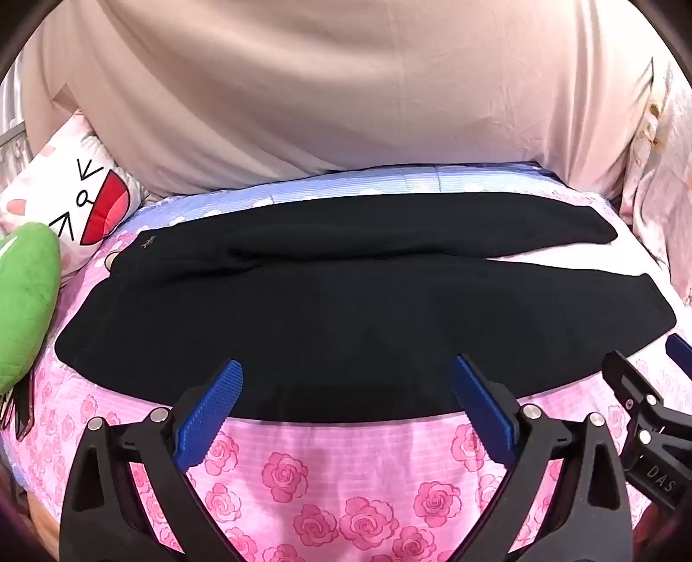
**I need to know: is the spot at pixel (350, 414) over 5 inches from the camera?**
yep

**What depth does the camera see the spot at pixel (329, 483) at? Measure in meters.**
0.142 meters

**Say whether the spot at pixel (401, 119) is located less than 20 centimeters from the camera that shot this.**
nope

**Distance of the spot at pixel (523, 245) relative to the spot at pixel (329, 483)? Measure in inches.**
13.8 inches

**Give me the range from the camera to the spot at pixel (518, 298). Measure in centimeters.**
24.2 centimeters

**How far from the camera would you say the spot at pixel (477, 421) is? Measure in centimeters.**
8.2 centimeters

